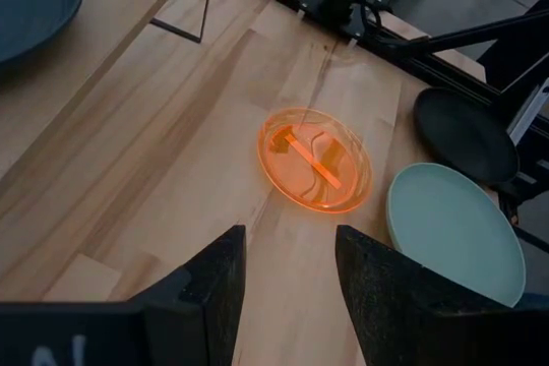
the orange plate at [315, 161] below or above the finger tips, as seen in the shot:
above
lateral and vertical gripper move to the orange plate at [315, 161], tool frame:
right 5 centimetres, down 6 centimetres
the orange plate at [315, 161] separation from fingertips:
34 centimetres
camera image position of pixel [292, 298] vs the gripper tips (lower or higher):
lower
